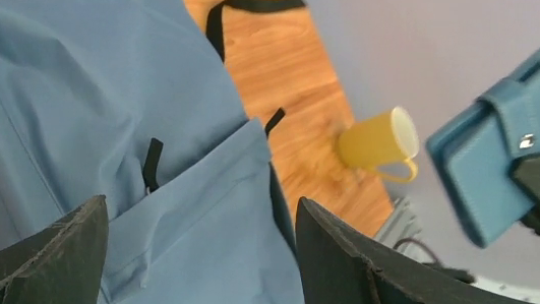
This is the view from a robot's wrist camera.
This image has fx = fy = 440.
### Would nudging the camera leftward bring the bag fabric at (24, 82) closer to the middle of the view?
yes

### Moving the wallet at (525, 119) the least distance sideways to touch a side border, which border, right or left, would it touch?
right

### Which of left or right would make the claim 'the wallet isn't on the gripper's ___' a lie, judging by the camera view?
right

